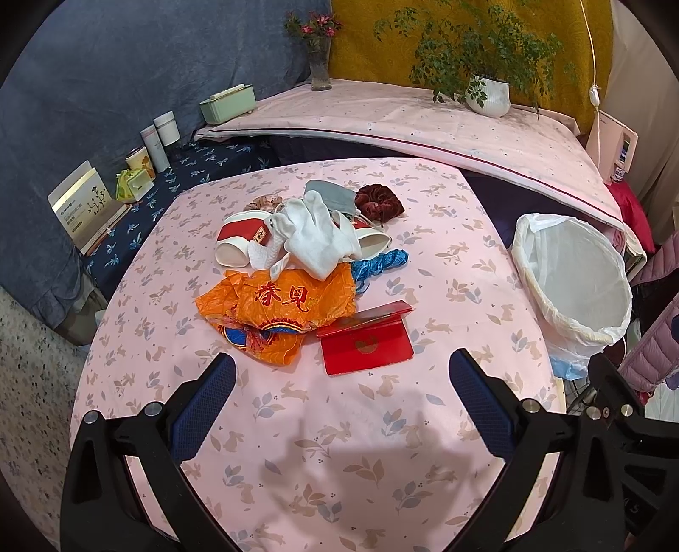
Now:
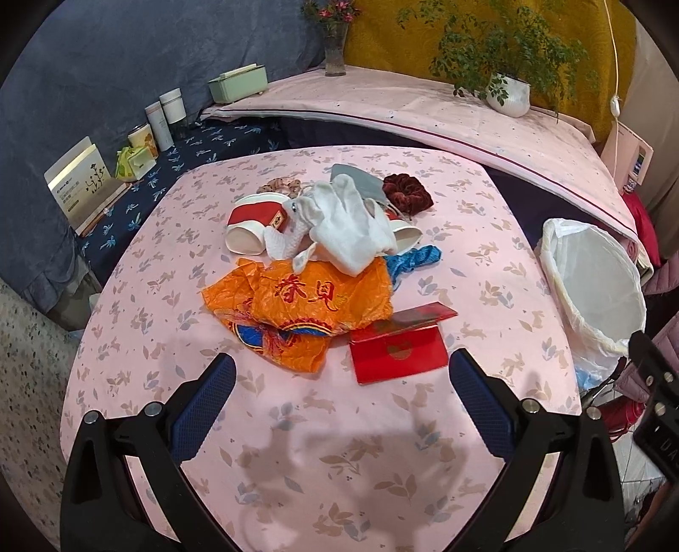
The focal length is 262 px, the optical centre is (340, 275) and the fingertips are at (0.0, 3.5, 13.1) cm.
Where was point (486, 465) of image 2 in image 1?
[455, 453]
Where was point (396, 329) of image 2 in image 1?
[355, 324]
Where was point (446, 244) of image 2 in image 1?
[415, 247]
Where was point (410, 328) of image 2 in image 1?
[372, 324]
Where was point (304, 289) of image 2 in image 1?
[279, 293]
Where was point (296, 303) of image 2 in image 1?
[272, 306]
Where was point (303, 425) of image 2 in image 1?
[281, 413]
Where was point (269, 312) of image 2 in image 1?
[250, 315]
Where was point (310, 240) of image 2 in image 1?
[284, 251]
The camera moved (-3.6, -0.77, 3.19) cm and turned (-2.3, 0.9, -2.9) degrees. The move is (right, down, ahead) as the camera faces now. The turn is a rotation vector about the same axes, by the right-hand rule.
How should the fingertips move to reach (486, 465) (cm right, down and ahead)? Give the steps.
Same point in image 1: (455, 453)
Lens distortion: too large to triangulate
Estimated depth: about 15.7 cm
Right of the camera: about 12.8 cm
Down from the camera: about 16.6 cm
Offset = (right, down, depth) - fingertips = (12.8, 16.6, 15.7) - (0.0, 3.5, 13.1) = (12.8, 13.1, 2.6) cm
Would the fingertips close on that exact spot? no
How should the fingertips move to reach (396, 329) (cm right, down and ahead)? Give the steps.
Same point in image 1: (355, 324)
Lens distortion: small
Without the rotation = (355, 324) rotated by (2.3, -0.9, 2.9) degrees = (349, 314)
Shift in x = 349 - 396 = -47 px
Pixels from centre = 349 - 340 = 9 px
Depth = (focal length * move right - pixels from centre * move ahead) / shift = (262 * (-3.6) - 9 * 3.19) / (-47) = (-943.2 - 28.71) / (-47) = -971.91 / (-47) = 20.7 cm
Right of the camera: about 4.6 cm
Down from the camera: about 4.4 cm
Offset = (right, down, depth) - fingertips = (4.6, 4.4, 20.7) - (0.0, 3.5, 13.1) = (4.6, 0.9, 7.6) cm
Would the fingertips close on that exact spot? no
